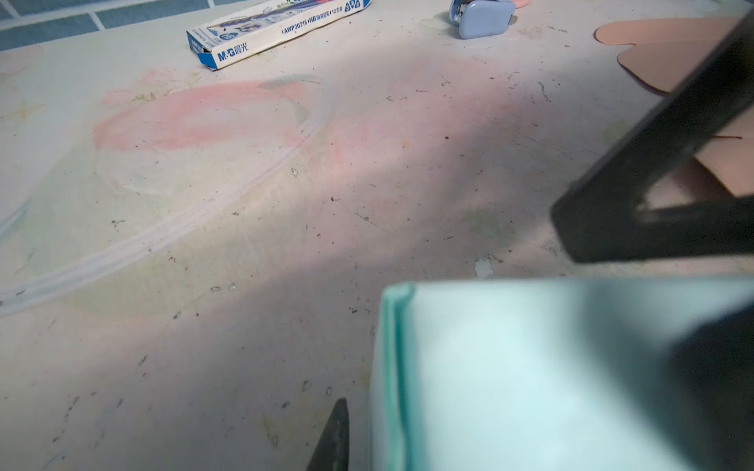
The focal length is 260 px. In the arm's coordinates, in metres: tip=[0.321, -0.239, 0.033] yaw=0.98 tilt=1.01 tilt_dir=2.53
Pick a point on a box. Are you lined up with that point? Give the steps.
Box: pixel (239, 35)
Spot straight below the gripper: (362, 414)
Offset right in the picture: about -0.115 m
Offset up in the picture: about 0.290 m
Picture right, in the arm's axes = (cos(yaw), sin(yaw)) = (cos(0.98), sin(0.98)) = (0.557, 0.830)
Picture up, in the arm's axes = (-sin(yaw), cos(yaw)) = (-0.830, 0.557)
Move = offset right * picture right + offset up * picture up = -0.115 * (0.557, 0.830) + 0.290 * (-0.830, 0.557) = (-0.305, 0.066) m
New position = tip + move = (0.321, -0.239) + (-0.305, 0.066) = (0.016, -0.173) m
Length of the move = sqrt((-0.305)^2 + 0.066^2) = 0.312 m
Lined up (within 0.02 m)? 0.312 >= 0.02, so no
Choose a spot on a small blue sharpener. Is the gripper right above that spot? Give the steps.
Small blue sharpener: pixel (480, 20)
Spot straight below the gripper: (362, 414)
Offset right in the picture: about 0.119 m
Offset up in the picture: about 0.322 m
Picture right, in the arm's axes = (cos(yaw), sin(yaw)) = (cos(0.98), sin(0.98)) = (0.557, 0.830)
Picture up, in the arm's axes = (-sin(yaw), cos(yaw)) = (-0.830, 0.557)
Move = offset right * picture right + offset up * picture up = 0.119 * (0.557, 0.830) + 0.322 * (-0.830, 0.557) = (-0.201, 0.278) m
New position = tip + move = (0.321, -0.239) + (-0.201, 0.278) = (0.120, 0.039) m
Length of the move = sqrt((-0.201)^2 + 0.278^2) = 0.343 m
Lined up (within 0.02 m)? 0.343 >= 0.02, so no
